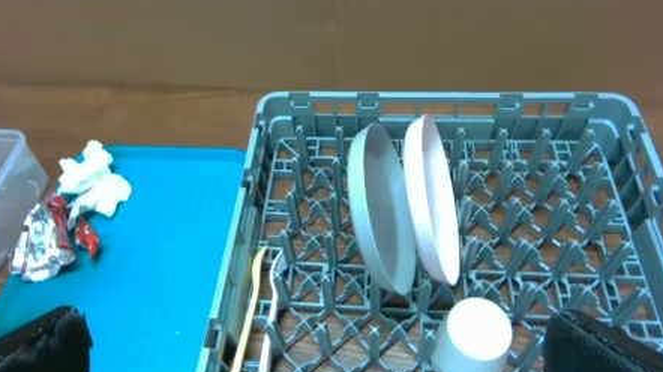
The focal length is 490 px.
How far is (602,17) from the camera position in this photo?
0.636 m

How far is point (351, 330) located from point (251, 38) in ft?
1.492

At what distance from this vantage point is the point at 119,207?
69.9 centimetres

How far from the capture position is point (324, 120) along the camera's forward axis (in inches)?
27.29

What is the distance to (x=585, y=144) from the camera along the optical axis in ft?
2.152

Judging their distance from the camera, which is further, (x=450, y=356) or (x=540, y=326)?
(x=540, y=326)

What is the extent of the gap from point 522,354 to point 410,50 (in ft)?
1.423

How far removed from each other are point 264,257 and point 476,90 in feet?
1.391

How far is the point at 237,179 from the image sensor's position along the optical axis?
71.4cm

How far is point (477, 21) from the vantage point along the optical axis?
2.182 ft

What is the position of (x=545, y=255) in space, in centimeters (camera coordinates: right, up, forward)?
(25.9, -8.4, 60.5)

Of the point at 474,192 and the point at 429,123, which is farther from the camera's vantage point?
the point at 474,192

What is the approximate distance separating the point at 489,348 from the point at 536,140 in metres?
0.351

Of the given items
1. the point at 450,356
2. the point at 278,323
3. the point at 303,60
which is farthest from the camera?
the point at 303,60

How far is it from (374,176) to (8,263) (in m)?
0.522

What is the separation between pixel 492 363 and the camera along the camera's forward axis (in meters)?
0.447

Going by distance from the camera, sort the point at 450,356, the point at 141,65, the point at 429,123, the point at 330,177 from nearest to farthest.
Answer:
the point at 450,356 < the point at 429,123 < the point at 330,177 < the point at 141,65

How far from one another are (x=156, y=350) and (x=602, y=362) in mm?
579

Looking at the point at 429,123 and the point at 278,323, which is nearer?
the point at 429,123

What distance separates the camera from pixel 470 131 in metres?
0.684

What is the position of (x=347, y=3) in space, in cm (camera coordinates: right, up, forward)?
(2.2, 25.5, 66.7)

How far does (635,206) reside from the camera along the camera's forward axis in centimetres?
59.4

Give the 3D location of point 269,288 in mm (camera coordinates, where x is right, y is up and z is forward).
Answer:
(-75, -122, 591)
